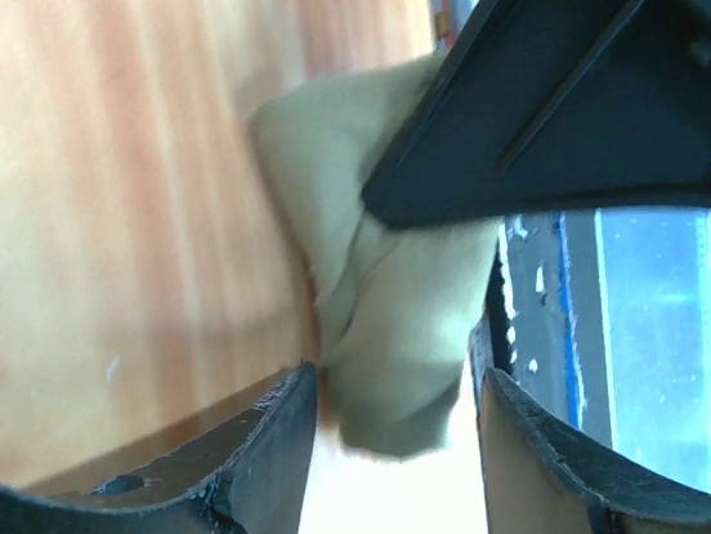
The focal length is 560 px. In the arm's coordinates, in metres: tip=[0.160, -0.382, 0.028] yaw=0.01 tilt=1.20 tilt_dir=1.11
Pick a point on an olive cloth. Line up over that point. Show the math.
Olive cloth: pixel (401, 280)
Going straight down, the gripper lands at: (396, 380)
Offset right in the image ≈ -0.009 m
Offset up in the image ≈ 0.025 m
Image right, in the arm's axes = (cos(yaw), sin(yaw)) = (cos(0.01), sin(0.01)) = (1.000, 0.010)
Image up, in the arm's axes = (-sin(yaw), cos(yaw)) = (-0.010, 1.000)
Move = offset right × image right + offset up × image up = -0.009 × (1.000, 0.010) + 0.025 × (-0.010, 1.000) = (-0.009, 0.025) m
New position = tip + move = (0.160, -0.382) + (-0.009, 0.025) = (0.151, -0.357) m
Distance to move = √((-0.009)² + 0.025²) = 0.027 m
Lined up already (within 0.02 m)? 0.027 ≥ 0.02, so no
